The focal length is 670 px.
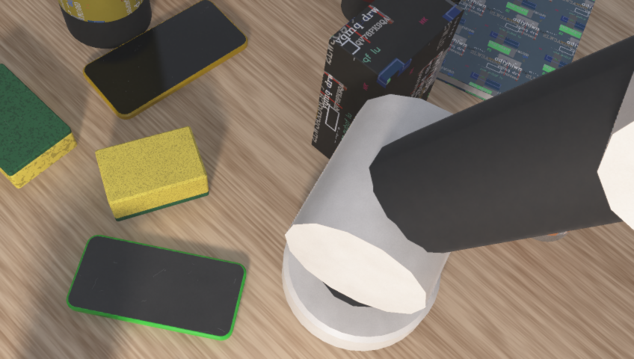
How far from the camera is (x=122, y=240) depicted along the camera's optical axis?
583 millimetres

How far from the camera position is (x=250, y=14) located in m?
0.723

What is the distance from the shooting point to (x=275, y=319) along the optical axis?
1.876 feet

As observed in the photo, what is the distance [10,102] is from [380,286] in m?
0.389

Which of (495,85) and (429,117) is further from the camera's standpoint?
(495,85)

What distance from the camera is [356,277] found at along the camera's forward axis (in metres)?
0.447

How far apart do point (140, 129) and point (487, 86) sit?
1.155ft

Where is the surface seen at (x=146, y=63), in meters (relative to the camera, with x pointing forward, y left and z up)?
(0.671, 0.170, 0.115)

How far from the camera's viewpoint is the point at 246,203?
620 millimetres

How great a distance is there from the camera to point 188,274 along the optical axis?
57.5 cm

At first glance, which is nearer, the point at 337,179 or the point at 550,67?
the point at 337,179

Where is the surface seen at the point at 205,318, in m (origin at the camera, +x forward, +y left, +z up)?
(0.558, 0.093, -0.116)

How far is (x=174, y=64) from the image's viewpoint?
0.673m

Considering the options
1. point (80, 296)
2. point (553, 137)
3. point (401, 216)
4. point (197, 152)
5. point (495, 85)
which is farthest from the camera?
point (495, 85)

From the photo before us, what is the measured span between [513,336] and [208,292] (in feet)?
0.875

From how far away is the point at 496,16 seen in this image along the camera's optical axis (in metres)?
0.737

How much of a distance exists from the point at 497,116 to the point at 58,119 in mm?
427
